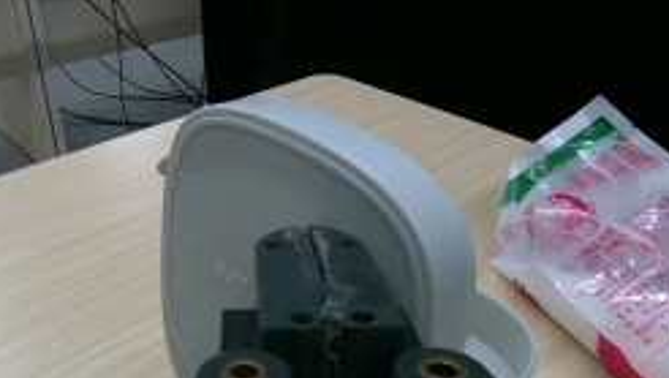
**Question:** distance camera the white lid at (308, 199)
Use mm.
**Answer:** 115 millimeters.

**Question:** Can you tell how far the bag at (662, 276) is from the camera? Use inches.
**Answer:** 12.0 inches.

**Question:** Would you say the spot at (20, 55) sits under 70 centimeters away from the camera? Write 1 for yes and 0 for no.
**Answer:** 0

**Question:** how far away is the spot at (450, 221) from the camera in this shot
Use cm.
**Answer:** 10.2 centimeters.

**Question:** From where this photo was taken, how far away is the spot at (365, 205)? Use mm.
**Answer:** 101 millimeters.

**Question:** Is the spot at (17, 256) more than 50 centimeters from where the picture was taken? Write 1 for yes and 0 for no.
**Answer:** 0

